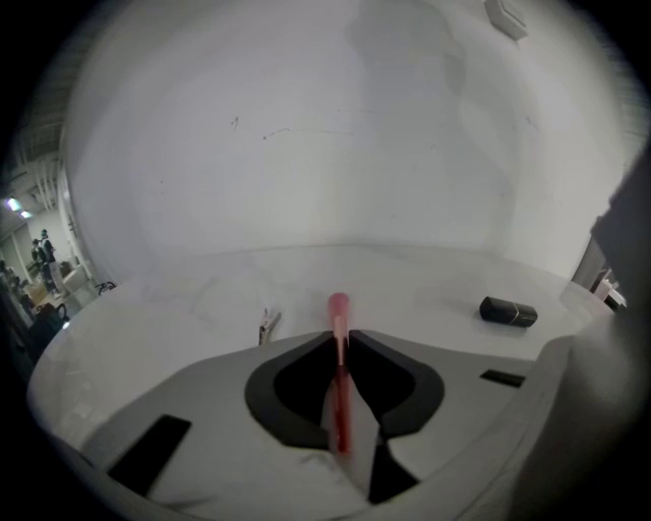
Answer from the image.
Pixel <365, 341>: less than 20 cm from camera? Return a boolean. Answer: True
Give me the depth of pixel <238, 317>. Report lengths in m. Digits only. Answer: 0.120
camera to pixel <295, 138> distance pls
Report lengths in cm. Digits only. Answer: 18.6
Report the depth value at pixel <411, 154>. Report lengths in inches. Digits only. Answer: 7.3
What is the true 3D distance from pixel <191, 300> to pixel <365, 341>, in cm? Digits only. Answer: 17.8
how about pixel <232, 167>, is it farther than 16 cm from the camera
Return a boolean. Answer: True
